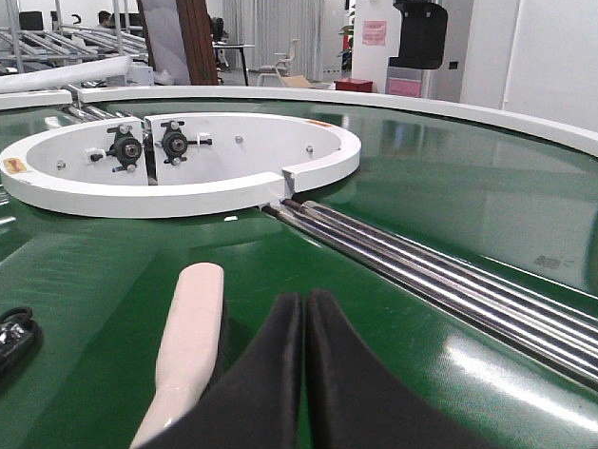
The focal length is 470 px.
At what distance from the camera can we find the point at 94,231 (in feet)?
1.937

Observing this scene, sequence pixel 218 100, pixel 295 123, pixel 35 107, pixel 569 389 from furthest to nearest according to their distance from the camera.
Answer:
pixel 218 100 > pixel 35 107 > pixel 295 123 > pixel 569 389

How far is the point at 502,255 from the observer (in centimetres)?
55.9

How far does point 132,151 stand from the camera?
3.399ft

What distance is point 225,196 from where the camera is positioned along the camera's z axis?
63.8 cm

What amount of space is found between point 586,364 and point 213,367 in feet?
0.957

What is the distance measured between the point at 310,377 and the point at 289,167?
2.075 feet

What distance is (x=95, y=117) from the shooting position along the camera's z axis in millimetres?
1292

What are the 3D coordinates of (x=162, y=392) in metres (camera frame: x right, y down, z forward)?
(-0.074, 0.091, 0.261)

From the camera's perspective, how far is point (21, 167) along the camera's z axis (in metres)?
0.701

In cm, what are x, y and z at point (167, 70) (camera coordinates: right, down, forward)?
(-61.5, -72.4, 219.4)

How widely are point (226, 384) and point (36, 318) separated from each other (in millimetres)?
418

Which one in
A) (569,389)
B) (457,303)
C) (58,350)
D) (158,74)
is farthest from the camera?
(158,74)

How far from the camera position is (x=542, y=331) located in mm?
418

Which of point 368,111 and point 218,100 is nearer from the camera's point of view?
point 368,111

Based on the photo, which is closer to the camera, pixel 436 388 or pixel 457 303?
pixel 436 388

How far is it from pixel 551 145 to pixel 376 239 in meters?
0.703

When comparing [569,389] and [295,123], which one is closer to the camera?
[569,389]

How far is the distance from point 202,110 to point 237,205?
0.873 metres

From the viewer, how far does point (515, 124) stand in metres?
1.210

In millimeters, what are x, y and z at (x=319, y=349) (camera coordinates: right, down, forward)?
(4, 23, 89)

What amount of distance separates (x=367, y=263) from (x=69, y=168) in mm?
676

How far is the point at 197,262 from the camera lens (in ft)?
1.728
